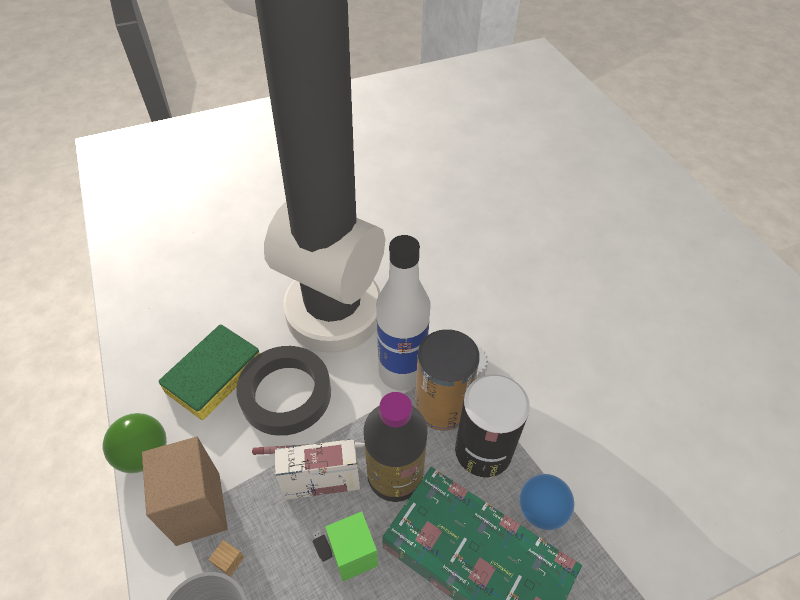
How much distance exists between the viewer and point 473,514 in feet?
2.009

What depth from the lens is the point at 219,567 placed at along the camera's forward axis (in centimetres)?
59.6

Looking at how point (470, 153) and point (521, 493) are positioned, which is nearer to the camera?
point (521, 493)

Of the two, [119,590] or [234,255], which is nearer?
[234,255]

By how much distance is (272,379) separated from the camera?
2.482 ft

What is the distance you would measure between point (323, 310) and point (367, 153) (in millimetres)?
391

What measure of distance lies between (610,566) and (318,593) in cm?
30.1

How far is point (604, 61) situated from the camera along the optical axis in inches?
100.39

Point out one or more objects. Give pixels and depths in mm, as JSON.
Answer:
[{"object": "box", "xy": [183, 491], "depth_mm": 565}]

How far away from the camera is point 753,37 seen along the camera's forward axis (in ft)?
8.805

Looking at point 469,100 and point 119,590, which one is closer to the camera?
point 469,100

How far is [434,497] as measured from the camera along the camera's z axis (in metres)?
0.623

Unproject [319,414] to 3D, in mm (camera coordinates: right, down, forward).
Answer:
(-96, 137, 716)

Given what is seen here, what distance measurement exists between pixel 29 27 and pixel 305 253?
110.42 inches

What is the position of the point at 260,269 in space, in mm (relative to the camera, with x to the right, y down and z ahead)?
(-203, -44, 870)

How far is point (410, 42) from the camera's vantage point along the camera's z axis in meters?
2.634

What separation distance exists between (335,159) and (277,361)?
0.289m

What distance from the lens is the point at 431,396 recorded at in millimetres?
653
